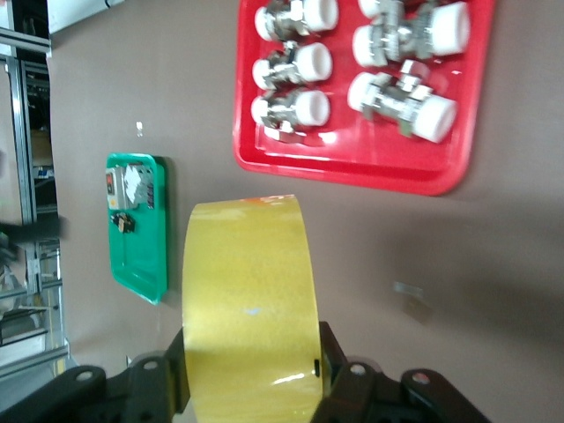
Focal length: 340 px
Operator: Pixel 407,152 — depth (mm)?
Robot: roughly 371 mm
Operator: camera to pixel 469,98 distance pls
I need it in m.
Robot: roughly 0.306 m
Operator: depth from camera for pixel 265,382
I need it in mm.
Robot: roughly 127 mm
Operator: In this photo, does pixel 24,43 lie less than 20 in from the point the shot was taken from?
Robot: nope
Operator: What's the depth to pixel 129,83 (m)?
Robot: roughly 0.796 m
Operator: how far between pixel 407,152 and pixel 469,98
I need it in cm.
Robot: roughly 8.2 cm
